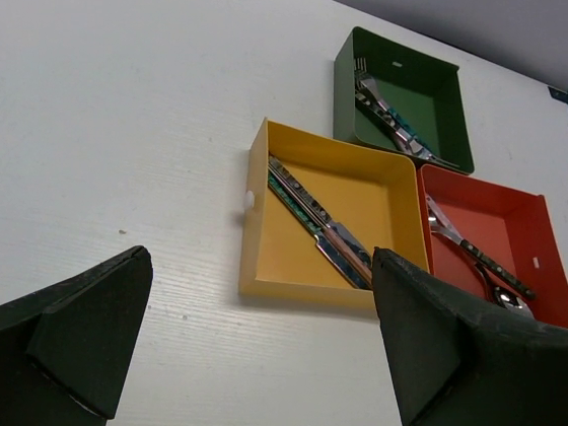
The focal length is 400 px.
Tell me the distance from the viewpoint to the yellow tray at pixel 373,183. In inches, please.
21.0 inches

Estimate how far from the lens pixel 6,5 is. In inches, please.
17.8 inches

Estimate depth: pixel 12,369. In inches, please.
2.8 inches

